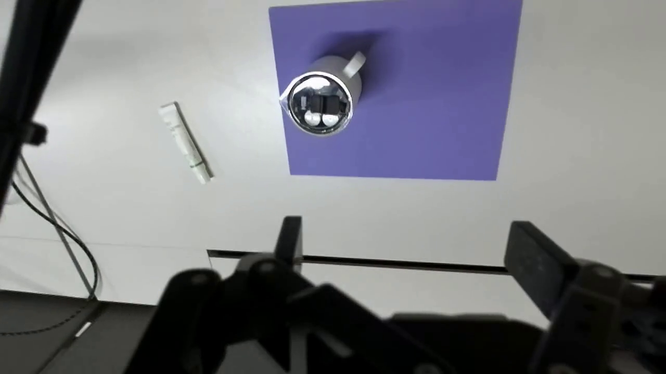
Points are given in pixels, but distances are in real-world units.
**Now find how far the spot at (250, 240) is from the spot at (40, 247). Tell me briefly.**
That's roughly 51.1 centimetres.

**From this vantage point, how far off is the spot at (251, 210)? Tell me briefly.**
71.1 centimetres from the camera.

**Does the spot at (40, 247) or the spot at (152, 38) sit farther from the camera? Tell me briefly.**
The spot at (40, 247), by depth.

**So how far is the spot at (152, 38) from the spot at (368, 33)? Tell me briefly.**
32.6 centimetres

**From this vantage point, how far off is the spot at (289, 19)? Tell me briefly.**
53.2 centimetres.

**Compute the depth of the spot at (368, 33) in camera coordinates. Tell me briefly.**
Roughly 52.4 centimetres from the viewpoint.

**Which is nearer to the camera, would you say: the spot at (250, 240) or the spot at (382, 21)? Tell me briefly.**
Looks like the spot at (382, 21).

